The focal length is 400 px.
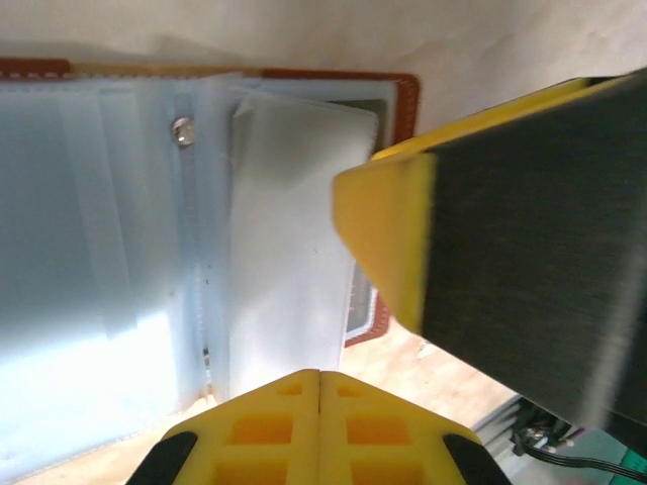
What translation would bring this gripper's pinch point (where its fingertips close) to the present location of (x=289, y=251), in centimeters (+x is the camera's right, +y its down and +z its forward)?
(-0.9, -3.3, 2.9)

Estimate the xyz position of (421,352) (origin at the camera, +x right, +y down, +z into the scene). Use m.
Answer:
(0.054, 0.055, 0.205)

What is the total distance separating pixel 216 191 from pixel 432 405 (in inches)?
7.63

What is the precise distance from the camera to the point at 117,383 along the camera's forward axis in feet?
0.376

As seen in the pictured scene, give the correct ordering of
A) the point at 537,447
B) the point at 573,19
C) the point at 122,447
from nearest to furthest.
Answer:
1. the point at 122,447
2. the point at 573,19
3. the point at 537,447

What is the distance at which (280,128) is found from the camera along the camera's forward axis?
0.110 metres

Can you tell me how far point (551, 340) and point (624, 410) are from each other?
19mm

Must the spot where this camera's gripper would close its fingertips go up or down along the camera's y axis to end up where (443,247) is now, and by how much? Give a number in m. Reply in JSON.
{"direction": "up", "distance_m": 0.034}

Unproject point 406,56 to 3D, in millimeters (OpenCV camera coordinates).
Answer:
(29, -62, 129)

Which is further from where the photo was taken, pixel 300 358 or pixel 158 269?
pixel 300 358

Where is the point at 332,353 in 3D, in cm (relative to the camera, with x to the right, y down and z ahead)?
(0.6, 4.2, 15.5)

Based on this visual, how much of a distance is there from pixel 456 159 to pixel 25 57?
87 mm

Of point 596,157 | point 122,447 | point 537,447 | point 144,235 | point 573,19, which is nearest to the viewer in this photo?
point 596,157

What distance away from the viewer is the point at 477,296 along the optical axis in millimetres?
69

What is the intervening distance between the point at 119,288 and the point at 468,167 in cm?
9.0

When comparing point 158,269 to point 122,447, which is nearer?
point 158,269

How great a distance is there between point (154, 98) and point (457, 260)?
0.079 metres

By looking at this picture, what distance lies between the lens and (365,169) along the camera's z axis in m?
0.083

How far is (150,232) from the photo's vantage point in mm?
105

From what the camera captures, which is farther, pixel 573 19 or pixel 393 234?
pixel 573 19

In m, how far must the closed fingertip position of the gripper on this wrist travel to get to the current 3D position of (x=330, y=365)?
0.067

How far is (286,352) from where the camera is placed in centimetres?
14.0

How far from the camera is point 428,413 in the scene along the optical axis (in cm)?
7.0

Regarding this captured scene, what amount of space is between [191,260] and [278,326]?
0.122 feet

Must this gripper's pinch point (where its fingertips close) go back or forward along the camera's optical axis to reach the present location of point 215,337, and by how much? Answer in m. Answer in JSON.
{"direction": "forward", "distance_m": 0.033}

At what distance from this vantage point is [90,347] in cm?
10.6

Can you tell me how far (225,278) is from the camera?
11.7cm
